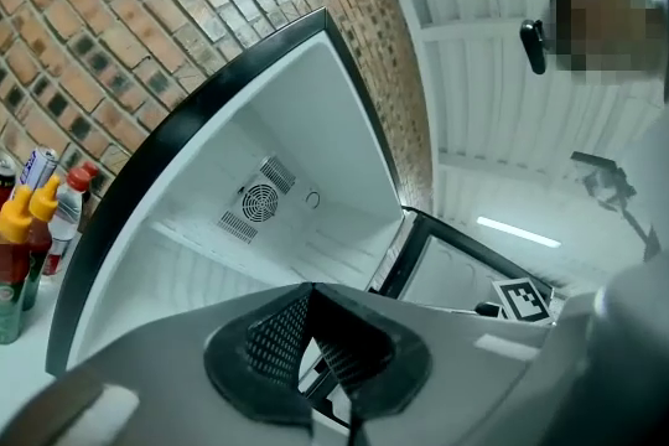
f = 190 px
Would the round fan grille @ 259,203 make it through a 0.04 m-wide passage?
no
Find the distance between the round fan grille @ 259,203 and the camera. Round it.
38 cm
